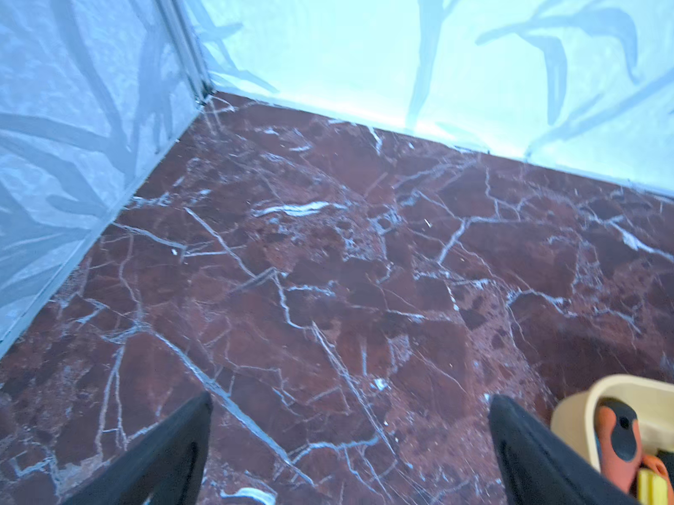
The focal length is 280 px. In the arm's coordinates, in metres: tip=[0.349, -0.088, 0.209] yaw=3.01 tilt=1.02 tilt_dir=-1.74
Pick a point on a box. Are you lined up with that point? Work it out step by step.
Box: pixel (575, 404)
Spot straight below the gripper: (333, 427)
Offset right in the image ≈ 0.209 m
Offset up in the image ≈ 0.015 m
Image right, in the arm's axes = (cos(yaw), sin(yaw)) = (cos(3.01), sin(3.01)) = (-0.991, 0.131)
Image up, in the arm's axes = (-sin(yaw), cos(yaw)) = (-0.131, -0.991)
Move = offset right × image right + offset up × image up = 0.209 × (-0.991, 0.131) + 0.015 × (-0.131, -0.991) = (-0.209, 0.013) m
New position = tip + move = (0.349, -0.088) + (-0.209, 0.013) = (0.140, -0.075) m
Distance to move = √((-0.209)² + 0.013²) = 0.209 m
Lined up (within 0.02 m)? 0.209 ≥ 0.02, so no
